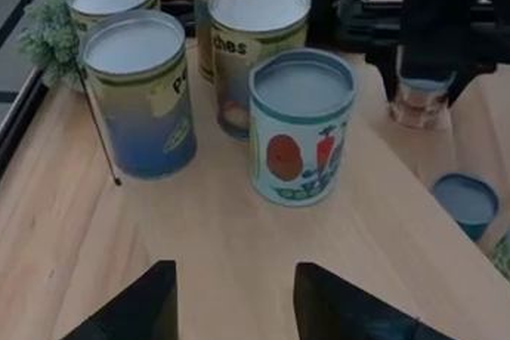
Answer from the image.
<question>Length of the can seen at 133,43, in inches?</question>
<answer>4.5 in</answer>
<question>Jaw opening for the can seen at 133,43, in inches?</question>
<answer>2.4 in</answer>
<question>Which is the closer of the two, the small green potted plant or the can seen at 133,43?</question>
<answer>the can</answer>
